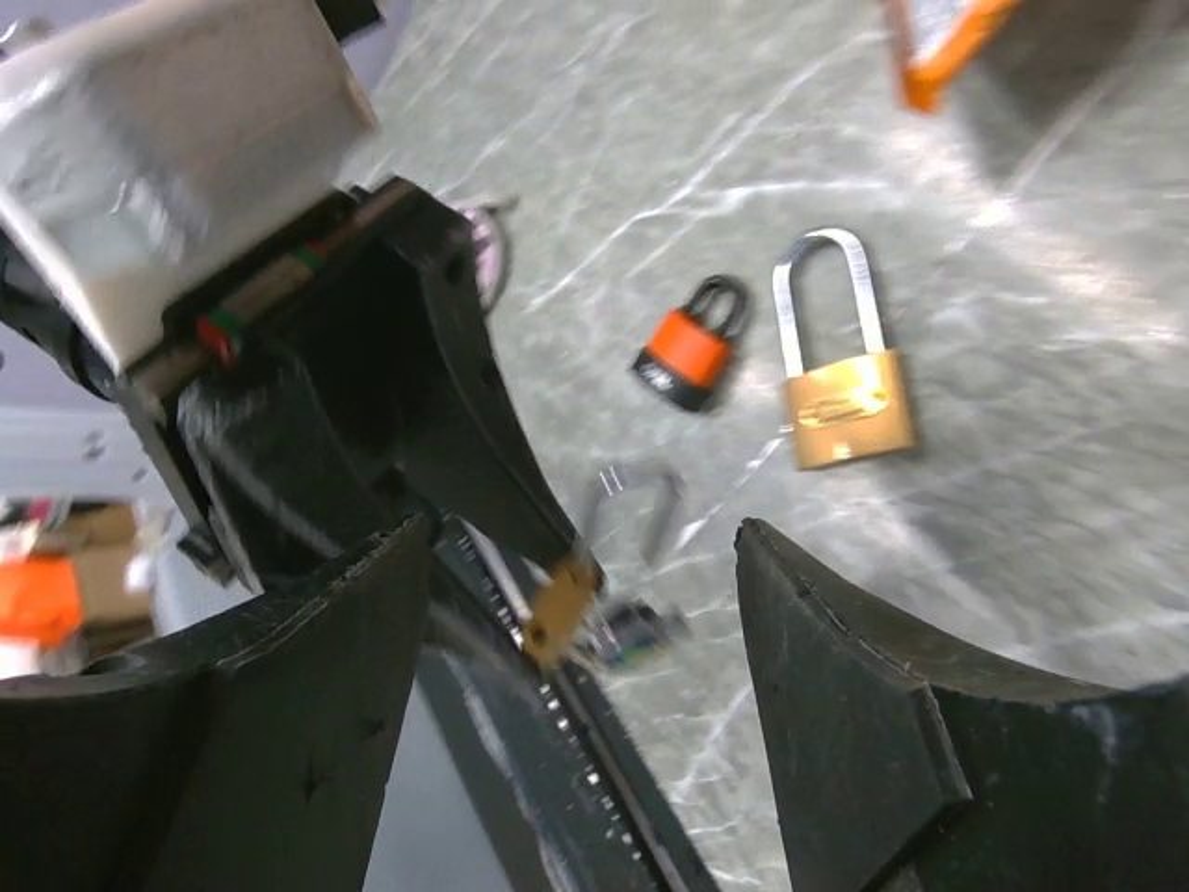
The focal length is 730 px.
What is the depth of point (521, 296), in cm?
50.8
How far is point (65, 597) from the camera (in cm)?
206.0
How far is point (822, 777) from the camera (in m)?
0.090
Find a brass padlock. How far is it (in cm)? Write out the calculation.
Position in the image: (848, 404)
Edge pixels: (782, 354), (883, 337)
Size in pixels = sqrt((883 - 782)^2 + (354 - 337)^2) = 102 px
Real size ≈ 4.9 cm
Distance = focal length * real size / size in pixels = 730 * 4.9 / 102 = 35.1 cm
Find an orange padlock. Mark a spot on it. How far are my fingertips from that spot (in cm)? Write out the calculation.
Where the fingertips would meet: pixel (581, 532), depth ≈ 14.9 cm
Orange padlock: pixel (682, 361), depth ≈ 38.8 cm
Ahead = object depth - fingertip depth = 38.8 - 14.9 = 23.9 cm
Right of the fingertips ≈ 4.5 cm
Down from the fingertips ≈ -6.1 cm
Straight-line distance = sqrt(ahead^2 + right^2 + down^2) = sqrt(23.9^2 + 4.5^2 + (-6.1)^2) = 25.1 cm
